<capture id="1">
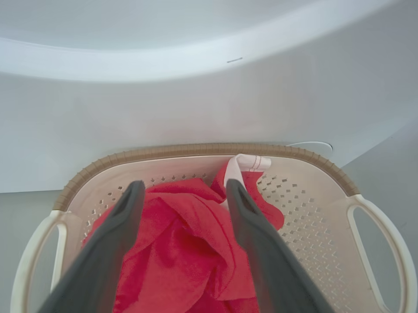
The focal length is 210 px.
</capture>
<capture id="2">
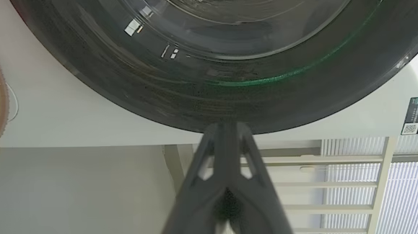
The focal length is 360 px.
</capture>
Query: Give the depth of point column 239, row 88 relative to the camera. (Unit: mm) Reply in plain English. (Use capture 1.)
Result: The camera is 155 millimeters from point column 239, row 88.
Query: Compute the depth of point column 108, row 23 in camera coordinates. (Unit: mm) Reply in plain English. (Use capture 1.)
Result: Somewhere near 111 millimeters.
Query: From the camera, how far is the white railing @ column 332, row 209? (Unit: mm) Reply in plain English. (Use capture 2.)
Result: Depth: 1811 millimeters.
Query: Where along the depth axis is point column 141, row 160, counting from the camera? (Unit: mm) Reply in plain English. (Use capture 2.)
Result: That's 1430 millimeters.
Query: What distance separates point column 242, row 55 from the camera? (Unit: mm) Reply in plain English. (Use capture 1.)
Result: Somewhere near 138 millimeters.
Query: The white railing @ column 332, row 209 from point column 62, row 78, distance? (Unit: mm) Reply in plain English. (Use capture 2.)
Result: It's about 1646 millimeters.
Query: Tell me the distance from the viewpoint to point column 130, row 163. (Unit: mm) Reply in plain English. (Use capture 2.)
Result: Estimated at 1306 millimeters.
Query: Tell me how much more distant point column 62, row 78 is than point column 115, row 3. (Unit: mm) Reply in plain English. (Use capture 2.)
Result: 90 millimeters farther.
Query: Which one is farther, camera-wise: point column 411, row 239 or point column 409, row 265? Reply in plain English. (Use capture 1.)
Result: Point column 411, row 239 is further away.
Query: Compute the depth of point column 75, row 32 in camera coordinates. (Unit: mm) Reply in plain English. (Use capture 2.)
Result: Its depth is about 386 millimeters.
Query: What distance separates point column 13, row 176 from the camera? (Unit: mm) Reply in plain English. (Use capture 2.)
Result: Point column 13, row 176 sits about 713 millimeters away.
